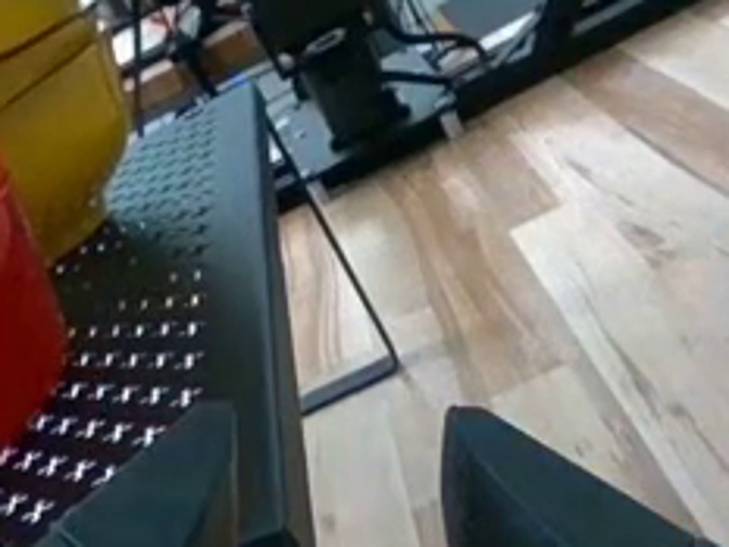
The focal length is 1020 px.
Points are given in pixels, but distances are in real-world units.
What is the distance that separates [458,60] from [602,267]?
34.8 cm

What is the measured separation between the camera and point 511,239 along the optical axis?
1.682 feet

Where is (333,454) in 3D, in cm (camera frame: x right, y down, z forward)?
(-1.4, 7.5, 41.7)

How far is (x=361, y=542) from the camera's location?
0.362 meters

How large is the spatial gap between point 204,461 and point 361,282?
0.457m

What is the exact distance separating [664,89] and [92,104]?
369mm

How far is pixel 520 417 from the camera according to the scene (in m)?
0.384

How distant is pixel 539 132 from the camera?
2.016ft

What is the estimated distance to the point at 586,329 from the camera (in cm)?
41.5

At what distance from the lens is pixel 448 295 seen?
19.32 inches

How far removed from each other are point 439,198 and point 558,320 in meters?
0.182

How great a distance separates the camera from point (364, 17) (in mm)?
714

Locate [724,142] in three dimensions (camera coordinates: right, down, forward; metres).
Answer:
(0.170, -0.063, 0.502)

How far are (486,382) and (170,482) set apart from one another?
337mm

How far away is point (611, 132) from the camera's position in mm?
568

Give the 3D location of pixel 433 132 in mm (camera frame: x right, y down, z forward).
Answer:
(45, -97, 707)

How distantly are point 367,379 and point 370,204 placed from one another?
0.668 feet

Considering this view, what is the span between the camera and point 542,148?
59.3 cm
